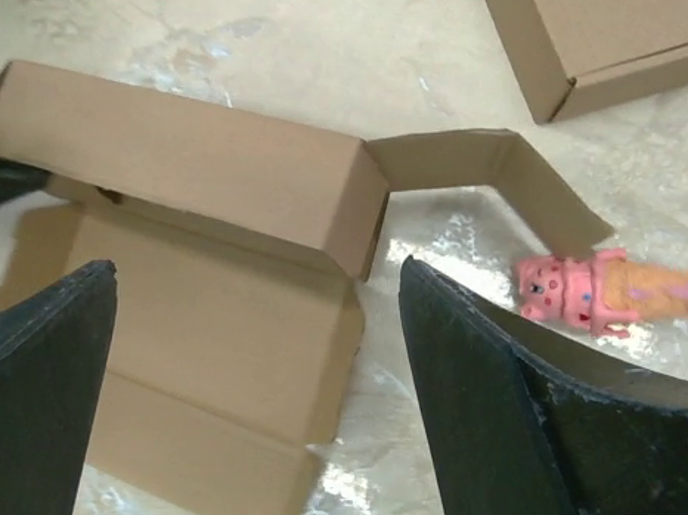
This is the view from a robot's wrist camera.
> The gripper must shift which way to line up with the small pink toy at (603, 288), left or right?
right
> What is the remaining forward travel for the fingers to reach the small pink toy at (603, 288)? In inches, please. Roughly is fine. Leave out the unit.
2
